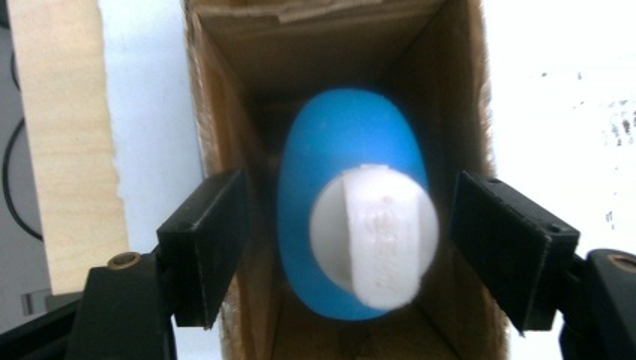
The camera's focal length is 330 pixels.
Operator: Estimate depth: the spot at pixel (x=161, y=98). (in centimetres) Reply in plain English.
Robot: The spot at pixel (x=161, y=98) appears at a camera distance of 27.5 centimetres.
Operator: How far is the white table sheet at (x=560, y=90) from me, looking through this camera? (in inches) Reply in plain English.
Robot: The camera is separated from the white table sheet at (x=560, y=90) by 11.0 inches.
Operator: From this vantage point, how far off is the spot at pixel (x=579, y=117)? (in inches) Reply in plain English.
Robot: Looking through the camera, the spot at pixel (x=579, y=117) is about 11.0 inches away.
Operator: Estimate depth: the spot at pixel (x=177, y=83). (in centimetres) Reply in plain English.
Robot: Looking through the camera, the spot at pixel (x=177, y=83) is about 27.4 centimetres away.
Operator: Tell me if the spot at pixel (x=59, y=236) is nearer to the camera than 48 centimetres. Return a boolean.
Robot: True
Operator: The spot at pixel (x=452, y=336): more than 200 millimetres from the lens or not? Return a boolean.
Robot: False
